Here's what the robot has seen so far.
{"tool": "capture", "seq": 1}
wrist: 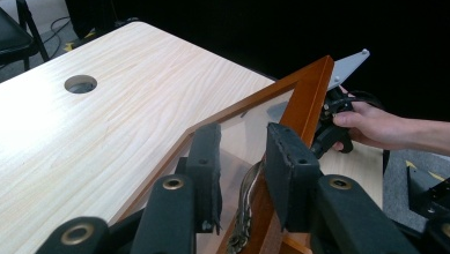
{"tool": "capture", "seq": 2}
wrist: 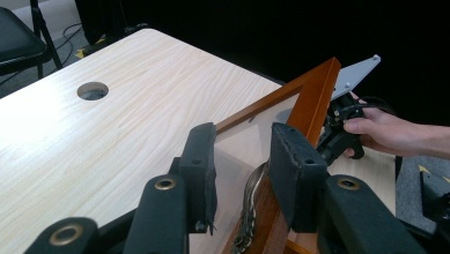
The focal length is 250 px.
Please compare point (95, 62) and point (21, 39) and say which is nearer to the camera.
Point (95, 62).

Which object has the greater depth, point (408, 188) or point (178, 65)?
Point (408, 188).

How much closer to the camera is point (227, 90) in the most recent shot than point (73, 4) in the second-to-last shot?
78.8 cm.

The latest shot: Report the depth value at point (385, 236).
5.3 cm.

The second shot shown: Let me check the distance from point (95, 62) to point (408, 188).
161.9 cm.

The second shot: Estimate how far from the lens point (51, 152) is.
33.0 cm.

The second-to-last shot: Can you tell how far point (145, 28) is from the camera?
57.8 cm.

